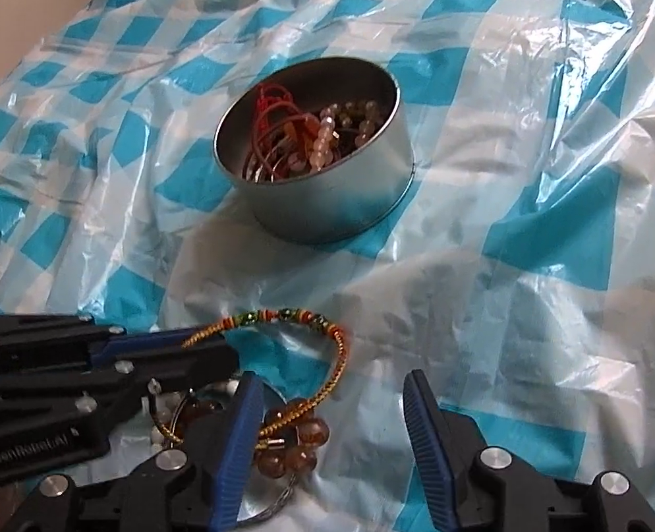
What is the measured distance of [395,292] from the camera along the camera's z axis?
15.6cm

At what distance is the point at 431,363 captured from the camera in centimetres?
14.1

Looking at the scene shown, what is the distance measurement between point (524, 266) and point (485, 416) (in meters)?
0.058

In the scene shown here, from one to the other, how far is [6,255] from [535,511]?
46.9 centimetres

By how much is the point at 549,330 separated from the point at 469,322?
0.031 m

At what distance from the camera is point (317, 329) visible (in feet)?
0.577

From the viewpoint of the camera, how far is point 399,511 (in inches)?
4.95

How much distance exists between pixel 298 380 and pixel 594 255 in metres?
0.135

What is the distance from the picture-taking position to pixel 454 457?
7.8 cm

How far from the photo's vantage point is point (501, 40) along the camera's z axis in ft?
0.732

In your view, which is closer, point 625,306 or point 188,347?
point 625,306

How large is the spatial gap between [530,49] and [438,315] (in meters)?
0.194

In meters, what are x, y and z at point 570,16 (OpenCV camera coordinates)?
(0.177, -0.187, 0.217)

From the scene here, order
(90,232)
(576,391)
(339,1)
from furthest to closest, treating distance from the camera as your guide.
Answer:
(339,1), (90,232), (576,391)

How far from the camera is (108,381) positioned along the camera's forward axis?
0.117 metres

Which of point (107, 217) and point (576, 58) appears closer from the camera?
point (576, 58)

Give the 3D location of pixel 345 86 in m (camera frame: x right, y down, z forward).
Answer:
(0.010, -0.103, 0.217)

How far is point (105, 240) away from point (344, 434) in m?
0.206

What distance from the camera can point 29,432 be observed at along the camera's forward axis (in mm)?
80

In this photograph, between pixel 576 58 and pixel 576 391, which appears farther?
pixel 576 58

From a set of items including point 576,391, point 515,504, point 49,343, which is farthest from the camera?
point 49,343

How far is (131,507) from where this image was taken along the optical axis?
0.193ft

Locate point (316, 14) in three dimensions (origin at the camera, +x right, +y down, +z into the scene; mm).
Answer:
(-12, -250, 349)
